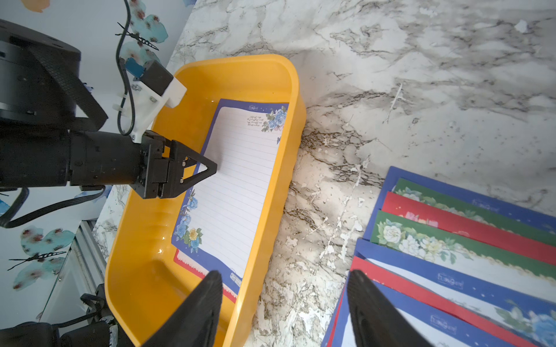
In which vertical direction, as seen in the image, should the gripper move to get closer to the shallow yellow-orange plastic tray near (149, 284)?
down
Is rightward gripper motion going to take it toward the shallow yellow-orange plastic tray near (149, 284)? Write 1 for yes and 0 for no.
0
